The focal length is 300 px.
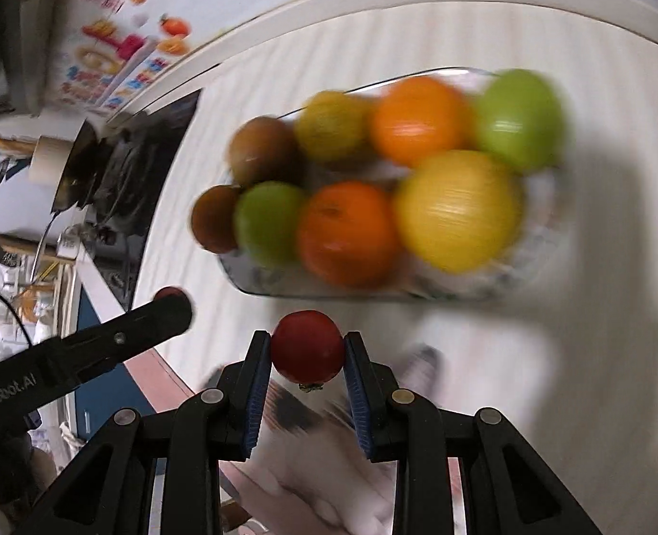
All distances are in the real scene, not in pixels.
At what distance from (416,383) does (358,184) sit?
130 mm

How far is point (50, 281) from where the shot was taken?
79.3cm

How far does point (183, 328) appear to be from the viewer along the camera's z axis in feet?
0.43

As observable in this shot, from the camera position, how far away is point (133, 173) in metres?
0.42

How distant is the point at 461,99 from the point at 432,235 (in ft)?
0.29

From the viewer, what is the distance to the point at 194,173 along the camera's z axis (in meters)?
0.36

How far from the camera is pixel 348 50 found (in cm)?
25.4

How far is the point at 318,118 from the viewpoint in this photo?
0.18 meters

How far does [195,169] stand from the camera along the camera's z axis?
361mm

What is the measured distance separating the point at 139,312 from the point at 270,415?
0.16 meters

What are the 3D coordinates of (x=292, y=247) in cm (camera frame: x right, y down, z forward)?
(-2.4, -1.3, 19.6)

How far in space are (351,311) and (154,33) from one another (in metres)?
0.56

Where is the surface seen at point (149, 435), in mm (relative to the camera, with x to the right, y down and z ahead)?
(-47, 45, 59)

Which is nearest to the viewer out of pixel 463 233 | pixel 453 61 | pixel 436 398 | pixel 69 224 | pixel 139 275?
pixel 463 233

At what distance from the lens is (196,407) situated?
6.7 cm

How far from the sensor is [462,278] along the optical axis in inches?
5.90

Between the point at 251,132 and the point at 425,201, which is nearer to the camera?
the point at 425,201

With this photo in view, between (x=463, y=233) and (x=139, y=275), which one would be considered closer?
(x=463, y=233)

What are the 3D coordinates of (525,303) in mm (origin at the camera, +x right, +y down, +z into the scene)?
(118, 22, 149)

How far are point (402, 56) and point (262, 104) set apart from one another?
0.17 m

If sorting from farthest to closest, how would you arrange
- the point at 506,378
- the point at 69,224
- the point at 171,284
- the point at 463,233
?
1. the point at 69,224
2. the point at 171,284
3. the point at 506,378
4. the point at 463,233

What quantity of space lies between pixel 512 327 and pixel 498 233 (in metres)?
0.07
